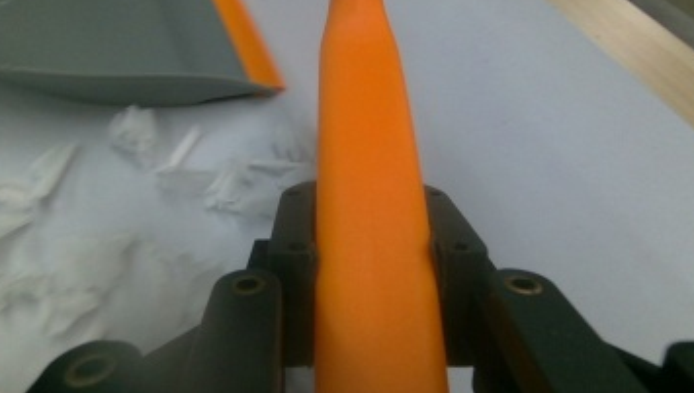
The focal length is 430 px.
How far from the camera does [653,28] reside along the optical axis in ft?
0.973

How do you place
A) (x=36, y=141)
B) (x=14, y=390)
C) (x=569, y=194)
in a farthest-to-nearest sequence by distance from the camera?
(x=569, y=194) > (x=36, y=141) > (x=14, y=390)

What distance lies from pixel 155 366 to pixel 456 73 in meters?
0.197

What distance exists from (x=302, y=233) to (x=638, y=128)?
0.202 meters

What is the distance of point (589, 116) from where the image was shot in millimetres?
213

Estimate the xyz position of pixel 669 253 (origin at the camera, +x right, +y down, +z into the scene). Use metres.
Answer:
(0.128, 0.023, 0.175)

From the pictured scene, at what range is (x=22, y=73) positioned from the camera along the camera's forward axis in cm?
14.7

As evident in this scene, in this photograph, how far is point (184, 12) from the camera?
20.7 cm

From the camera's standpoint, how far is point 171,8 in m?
0.208

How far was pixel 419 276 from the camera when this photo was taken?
3.10 inches

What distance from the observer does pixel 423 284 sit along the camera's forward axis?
0.256 feet

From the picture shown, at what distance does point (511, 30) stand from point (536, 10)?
0.031 meters

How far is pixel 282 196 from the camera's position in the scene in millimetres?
106

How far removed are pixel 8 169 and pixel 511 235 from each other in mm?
194

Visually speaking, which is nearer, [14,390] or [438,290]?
[438,290]

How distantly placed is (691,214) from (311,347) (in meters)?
0.189

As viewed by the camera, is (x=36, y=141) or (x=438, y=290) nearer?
(x=438, y=290)

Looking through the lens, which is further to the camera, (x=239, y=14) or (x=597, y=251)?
(x=239, y=14)

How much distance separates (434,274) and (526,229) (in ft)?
0.349

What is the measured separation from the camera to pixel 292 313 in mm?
78

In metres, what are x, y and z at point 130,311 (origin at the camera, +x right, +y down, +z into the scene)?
(-0.069, 0.037, 0.132)

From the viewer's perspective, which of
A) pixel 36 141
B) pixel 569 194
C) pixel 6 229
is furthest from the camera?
pixel 569 194

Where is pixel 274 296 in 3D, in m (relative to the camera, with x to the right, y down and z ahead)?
(-0.012, 0.016, 0.068)
